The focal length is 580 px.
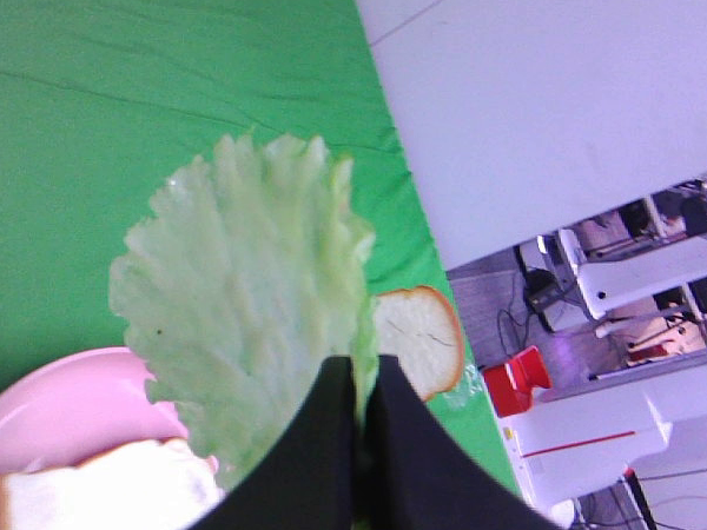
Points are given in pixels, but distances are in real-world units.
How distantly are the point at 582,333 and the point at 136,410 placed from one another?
158.23 inches

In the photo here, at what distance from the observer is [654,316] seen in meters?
4.449

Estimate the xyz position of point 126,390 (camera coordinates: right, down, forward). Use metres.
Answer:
(-0.146, 0.081, 0.382)

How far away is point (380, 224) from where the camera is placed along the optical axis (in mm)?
748

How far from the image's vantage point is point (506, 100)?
2.693 feet

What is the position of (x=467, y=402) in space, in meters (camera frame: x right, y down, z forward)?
(0.149, 0.179, 0.769)

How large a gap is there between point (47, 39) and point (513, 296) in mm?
2980

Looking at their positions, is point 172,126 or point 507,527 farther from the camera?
point 172,126

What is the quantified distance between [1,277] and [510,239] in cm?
66.6

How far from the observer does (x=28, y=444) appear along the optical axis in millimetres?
327

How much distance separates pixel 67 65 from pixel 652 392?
5.798 ft

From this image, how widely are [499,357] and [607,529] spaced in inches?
45.19

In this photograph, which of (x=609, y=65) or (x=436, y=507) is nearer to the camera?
(x=436, y=507)

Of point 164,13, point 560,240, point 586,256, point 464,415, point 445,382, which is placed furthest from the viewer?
point 586,256

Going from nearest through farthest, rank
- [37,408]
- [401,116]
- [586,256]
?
1. [37,408]
2. [401,116]
3. [586,256]

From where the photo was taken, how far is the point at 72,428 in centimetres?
35.0

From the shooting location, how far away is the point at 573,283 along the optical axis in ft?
11.217

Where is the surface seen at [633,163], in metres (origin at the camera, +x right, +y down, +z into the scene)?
(0.367, -0.134, 0.764)

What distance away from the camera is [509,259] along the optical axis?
3.347 meters

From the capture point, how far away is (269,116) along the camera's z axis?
634 millimetres

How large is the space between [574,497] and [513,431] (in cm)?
26.3

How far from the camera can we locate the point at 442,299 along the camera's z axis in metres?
0.510

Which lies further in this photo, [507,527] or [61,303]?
[61,303]
